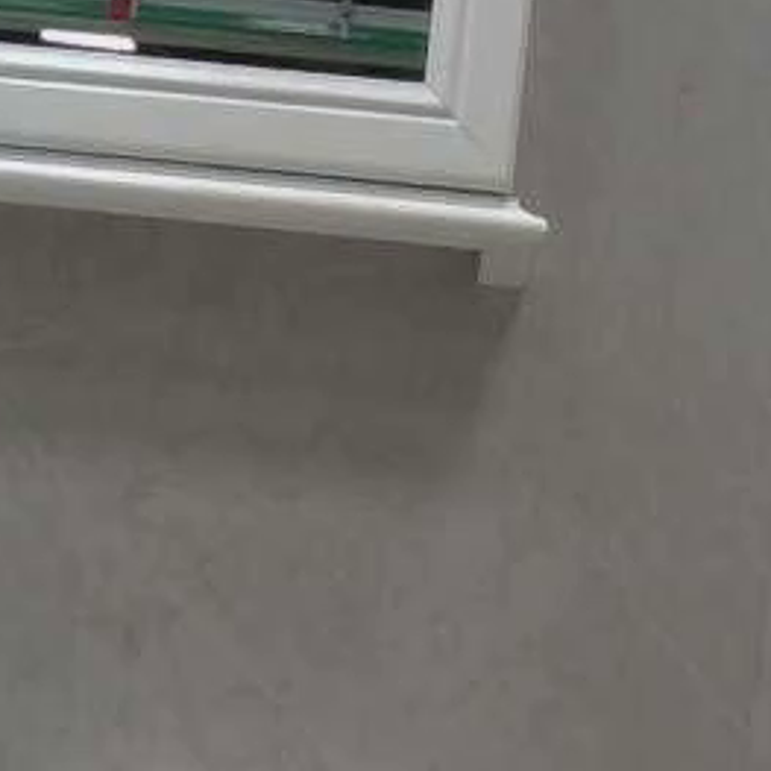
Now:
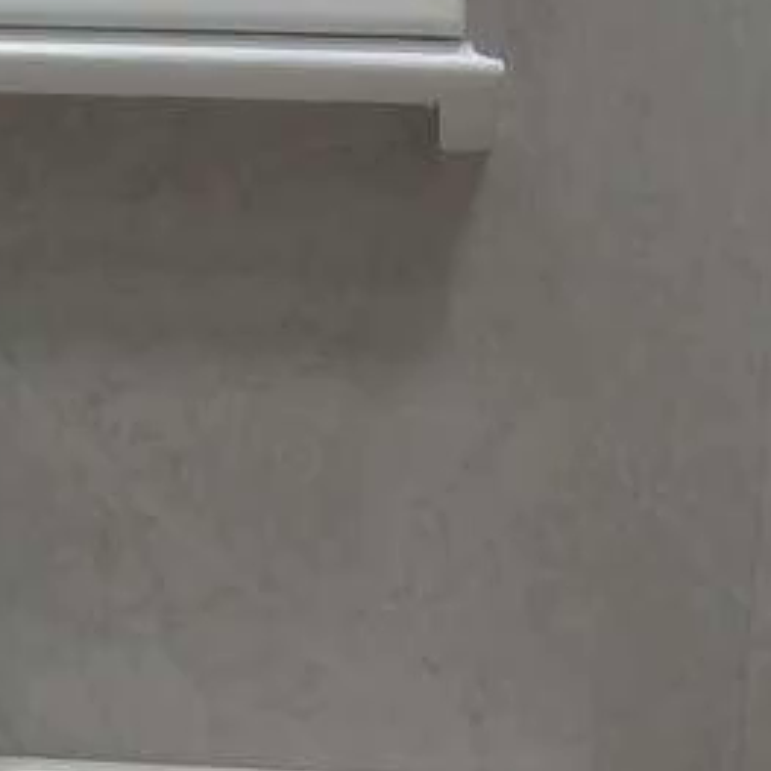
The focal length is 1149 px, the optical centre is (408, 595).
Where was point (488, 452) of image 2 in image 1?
[504, 572]
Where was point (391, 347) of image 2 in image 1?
[418, 466]
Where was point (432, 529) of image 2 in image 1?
[445, 641]
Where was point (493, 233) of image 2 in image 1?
[523, 365]
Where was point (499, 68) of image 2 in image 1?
[543, 227]
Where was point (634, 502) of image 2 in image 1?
[641, 629]
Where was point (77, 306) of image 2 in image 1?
[121, 406]
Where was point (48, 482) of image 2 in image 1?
[79, 571]
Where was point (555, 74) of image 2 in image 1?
[591, 222]
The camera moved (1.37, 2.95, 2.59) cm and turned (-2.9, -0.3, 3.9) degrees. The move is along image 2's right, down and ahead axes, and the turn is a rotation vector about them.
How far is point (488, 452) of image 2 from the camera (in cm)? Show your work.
Match in image 1: (504, 572)
Lens distortion: small
Corrected for the turn = (504, 572) rotated by (2.9, 0.3, -3.9) degrees = (507, 507)
Disparity in y = 507 − 452 = 55 px
Pixels from centre = 507 − 595 = -88 px
Depth = (focal length × move down − pixels from centre × move ahead) / disparity = (1149 × 2.95 − (-88) × 2.59) / 55 = (3389.55 − (-227.92)) / 55 = 3617.47 / 55 = 65.8 cm
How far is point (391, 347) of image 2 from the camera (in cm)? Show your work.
Match in image 1: (418, 466)
Lens distortion: small
Corrected for the turn = (418, 466) rotated by (2.9, 0.3, -3.9) degrees = (413, 406)
Disparity in y = 406 − 347 = 59 px
Pixels from centre = 406 − 595 = -189 px
Depth = (focal length × move down − pixels from centre × move ahead) / disparity = (1149 × 2.95 − (-189) × 2.59) / 59 = (3389.55 − (-489.51)) / 59 = 3879.06 / 59 = 65.7 cm
